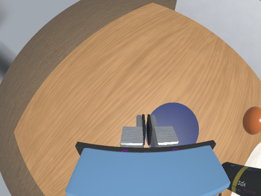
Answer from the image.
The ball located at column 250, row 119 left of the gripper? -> No
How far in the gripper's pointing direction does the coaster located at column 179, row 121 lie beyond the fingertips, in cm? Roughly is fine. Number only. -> 5
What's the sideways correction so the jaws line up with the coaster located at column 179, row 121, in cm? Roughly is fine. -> right 7
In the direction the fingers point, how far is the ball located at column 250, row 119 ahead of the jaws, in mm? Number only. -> 6
